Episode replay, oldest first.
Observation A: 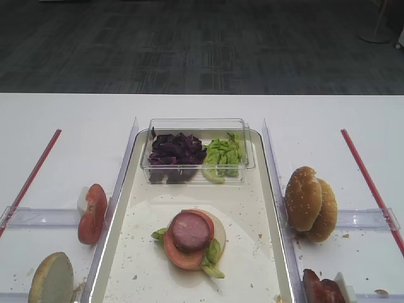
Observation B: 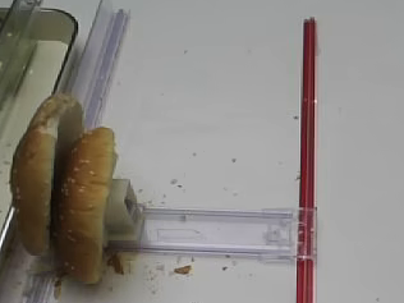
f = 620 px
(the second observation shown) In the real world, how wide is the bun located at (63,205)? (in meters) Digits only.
0.026

